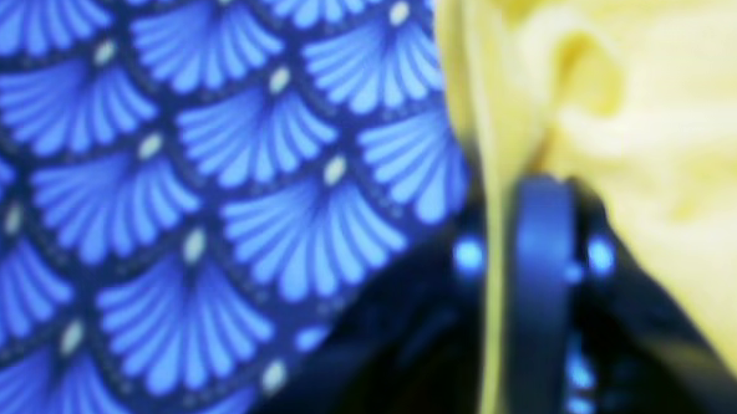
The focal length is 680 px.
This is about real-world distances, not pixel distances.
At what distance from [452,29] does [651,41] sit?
0.125ft

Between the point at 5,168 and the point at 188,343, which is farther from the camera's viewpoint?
the point at 5,168

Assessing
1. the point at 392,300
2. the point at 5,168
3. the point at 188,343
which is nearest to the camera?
the point at 392,300

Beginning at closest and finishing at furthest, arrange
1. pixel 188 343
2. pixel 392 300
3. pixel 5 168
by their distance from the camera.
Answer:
pixel 392 300
pixel 188 343
pixel 5 168

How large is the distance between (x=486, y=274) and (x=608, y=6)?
66 millimetres

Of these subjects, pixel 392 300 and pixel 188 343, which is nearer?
pixel 392 300

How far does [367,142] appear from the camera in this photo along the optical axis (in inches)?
5.14

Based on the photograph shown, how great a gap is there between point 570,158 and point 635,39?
0.098ft

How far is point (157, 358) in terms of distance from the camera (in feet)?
0.407

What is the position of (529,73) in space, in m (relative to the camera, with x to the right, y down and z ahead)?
(0.029, -0.024, 0.122)

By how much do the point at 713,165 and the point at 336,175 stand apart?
0.068m

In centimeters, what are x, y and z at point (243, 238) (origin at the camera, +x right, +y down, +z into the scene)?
(-2.1, 0.6, 12.8)

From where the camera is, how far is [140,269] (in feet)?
0.431

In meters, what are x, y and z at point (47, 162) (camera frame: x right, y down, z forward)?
(-0.060, -0.008, 0.147)

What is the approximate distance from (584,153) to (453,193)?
24mm

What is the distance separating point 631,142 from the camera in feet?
0.372

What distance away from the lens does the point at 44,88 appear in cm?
15.5

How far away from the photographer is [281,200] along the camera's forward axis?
13.0 cm

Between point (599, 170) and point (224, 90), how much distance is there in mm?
76

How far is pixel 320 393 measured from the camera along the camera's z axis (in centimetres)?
7.5

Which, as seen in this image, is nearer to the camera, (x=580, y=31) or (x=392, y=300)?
(x=392, y=300)

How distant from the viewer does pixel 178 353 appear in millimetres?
123

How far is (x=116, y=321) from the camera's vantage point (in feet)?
0.423
